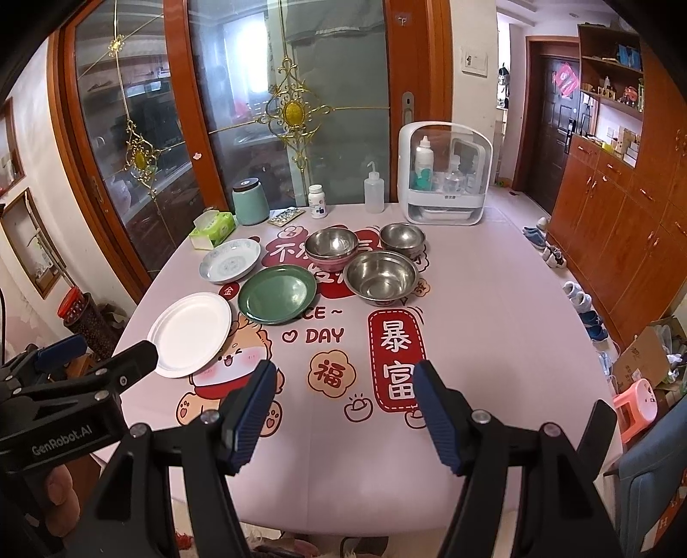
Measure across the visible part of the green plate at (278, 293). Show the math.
Actual span ≈ 17.5 cm
Edges: (238, 303), (316, 285)
Span in pixels = √((316 − 238)² + (303 − 285)²) = 80 px
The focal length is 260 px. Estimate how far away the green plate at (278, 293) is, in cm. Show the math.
Distance = focal length × actual span ÷ span in pixels = 260 × 17.5 ÷ 80 = 56.9 cm
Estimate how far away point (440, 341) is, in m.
0.453
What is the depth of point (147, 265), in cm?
112.7
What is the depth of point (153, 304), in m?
0.574
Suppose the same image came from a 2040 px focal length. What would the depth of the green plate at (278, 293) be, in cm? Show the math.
Distance = focal length × actual span ÷ span in pixels = 2040 × 17.5 ÷ 80 = 446.2 cm
